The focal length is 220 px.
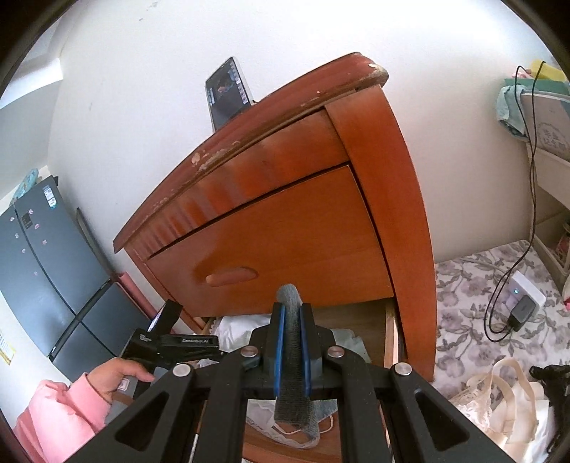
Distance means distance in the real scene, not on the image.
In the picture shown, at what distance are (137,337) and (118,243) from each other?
20.5cm

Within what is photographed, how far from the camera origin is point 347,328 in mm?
331

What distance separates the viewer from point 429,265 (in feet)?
0.59

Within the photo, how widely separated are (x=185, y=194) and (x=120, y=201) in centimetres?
101.3

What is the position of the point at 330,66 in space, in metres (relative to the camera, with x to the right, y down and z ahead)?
(0.026, -0.115, 0.099)

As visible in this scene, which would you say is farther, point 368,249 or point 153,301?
point 153,301

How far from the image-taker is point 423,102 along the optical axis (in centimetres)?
34.5

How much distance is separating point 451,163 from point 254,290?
530 millimetres

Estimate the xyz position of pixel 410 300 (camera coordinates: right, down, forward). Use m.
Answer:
(0.133, 0.055, 0.209)

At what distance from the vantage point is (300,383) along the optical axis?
0.10 metres

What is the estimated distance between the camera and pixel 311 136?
153mm

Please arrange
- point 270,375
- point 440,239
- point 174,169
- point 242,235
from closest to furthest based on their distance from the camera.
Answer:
point 270,375 → point 174,169 → point 242,235 → point 440,239

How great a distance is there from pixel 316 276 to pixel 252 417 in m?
0.24

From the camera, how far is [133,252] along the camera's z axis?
1.106 ft

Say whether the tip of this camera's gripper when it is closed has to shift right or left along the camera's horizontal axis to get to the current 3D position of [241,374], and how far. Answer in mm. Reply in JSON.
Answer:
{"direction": "left", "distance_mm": 18}

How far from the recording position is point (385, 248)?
0.608 ft

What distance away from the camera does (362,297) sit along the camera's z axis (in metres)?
0.23

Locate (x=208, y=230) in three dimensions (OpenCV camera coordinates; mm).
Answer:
(-94, -23, 243)

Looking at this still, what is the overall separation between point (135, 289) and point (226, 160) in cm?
168.6

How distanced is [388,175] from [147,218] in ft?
0.90

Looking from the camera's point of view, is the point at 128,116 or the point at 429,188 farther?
the point at 128,116

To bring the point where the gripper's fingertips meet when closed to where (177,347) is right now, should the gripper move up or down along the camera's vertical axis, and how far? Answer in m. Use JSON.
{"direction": "down", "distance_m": 0.087}

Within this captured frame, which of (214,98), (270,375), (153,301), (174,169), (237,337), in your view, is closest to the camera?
(270,375)

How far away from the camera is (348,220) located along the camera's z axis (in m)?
0.18

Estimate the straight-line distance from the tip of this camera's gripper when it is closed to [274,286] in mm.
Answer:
133

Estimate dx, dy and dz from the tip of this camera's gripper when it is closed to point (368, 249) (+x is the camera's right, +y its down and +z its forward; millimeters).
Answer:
(72, -38, 63)
